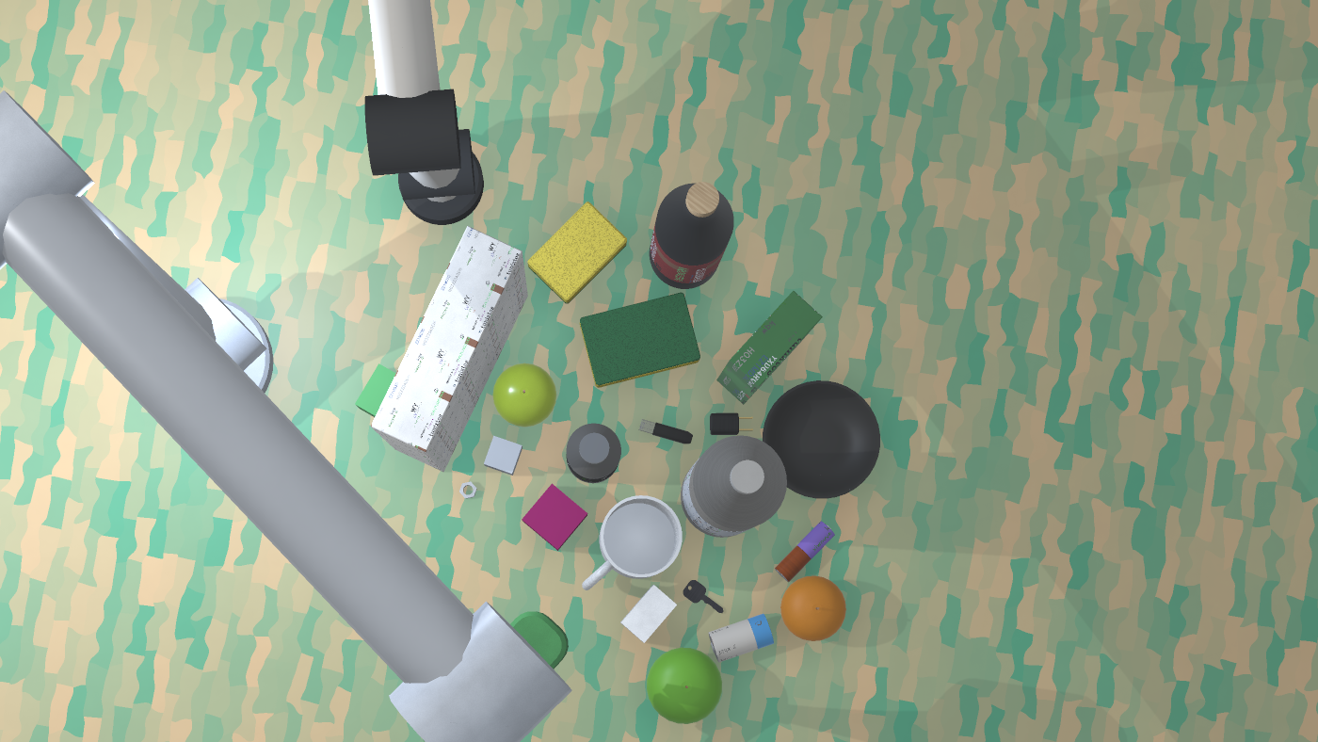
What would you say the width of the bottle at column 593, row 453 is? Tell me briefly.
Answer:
About 0.05 m across.
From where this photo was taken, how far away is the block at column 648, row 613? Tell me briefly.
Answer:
About 2.11 m from the camera.
